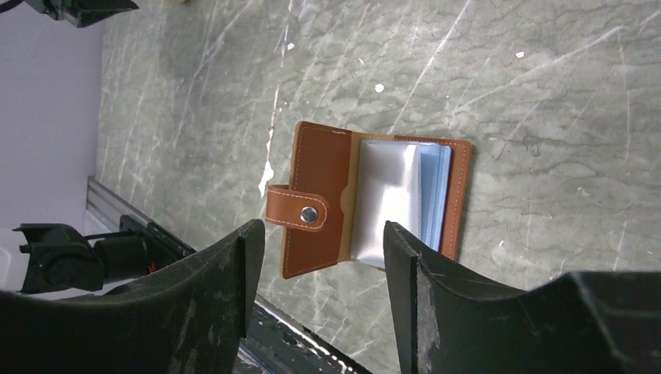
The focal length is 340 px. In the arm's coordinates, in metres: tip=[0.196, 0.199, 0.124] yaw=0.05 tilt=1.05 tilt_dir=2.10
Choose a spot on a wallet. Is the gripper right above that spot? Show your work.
Wallet: pixel (370, 178)
Going straight down, the gripper lands at: (422, 214)
Error right in the picture ≈ -0.039 m
Error up in the picture ≈ 0.025 m
Picture right, in the arm's axes = (cos(yaw), sin(yaw)) = (cos(0.05), sin(0.05)) = (0.999, 0.050)
Picture up, in the arm's axes = (-sin(yaw), cos(yaw)) = (-0.050, 0.999)
Move = error right × picture right + error up × picture up = -0.039 × (0.999, 0.050) + 0.025 × (-0.050, 0.999) = (-0.040, 0.023) m
Goal = tip + move = (0.196, 0.199) + (-0.040, 0.023) = (0.156, 0.222) m
Length of the move = √((-0.040)² + 0.023²) = 0.046 m
Lined up (within 0.02 m)? 0.046 ≥ 0.02, so no
